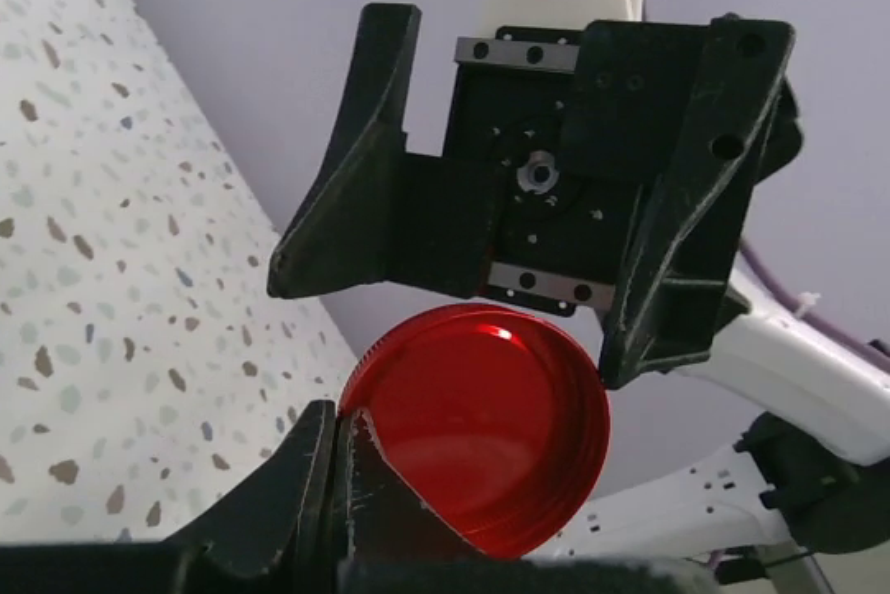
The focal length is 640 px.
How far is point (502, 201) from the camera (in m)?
0.238
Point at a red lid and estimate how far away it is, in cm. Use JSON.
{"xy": [486, 402], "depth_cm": 15.8}
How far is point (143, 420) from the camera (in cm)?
44.3
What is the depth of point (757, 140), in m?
0.187
